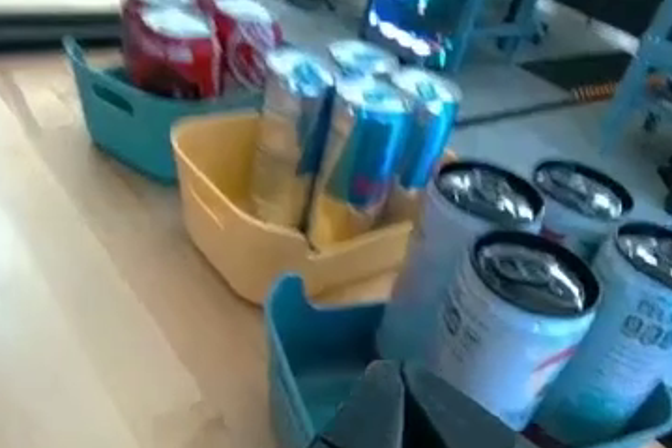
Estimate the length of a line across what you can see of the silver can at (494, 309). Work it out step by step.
Physical size ≈ 5.7 cm
Endpoints: (455, 283), (567, 357)
Apparent size = √((567 − 455)² + (357 − 283)²) = 134 px
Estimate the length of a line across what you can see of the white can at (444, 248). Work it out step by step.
Physical size ≈ 10.4 cm
Endpoints: (382, 320), (512, 173)
Apparent size = √((512 − 382)² + (320 − 173)²) = 196 px
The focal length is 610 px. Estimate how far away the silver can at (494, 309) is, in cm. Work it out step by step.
Depth = focal length × physical size ÷ apparent size = 610 × 5.7 ÷ 134 = 25.9 cm
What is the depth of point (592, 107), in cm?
348.8
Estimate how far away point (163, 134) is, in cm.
47.2
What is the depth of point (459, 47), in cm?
330.9
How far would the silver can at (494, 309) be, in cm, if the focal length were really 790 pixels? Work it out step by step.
Depth = focal length × physical size ÷ apparent size = 790 × 5.7 ÷ 134 = 33.6 cm
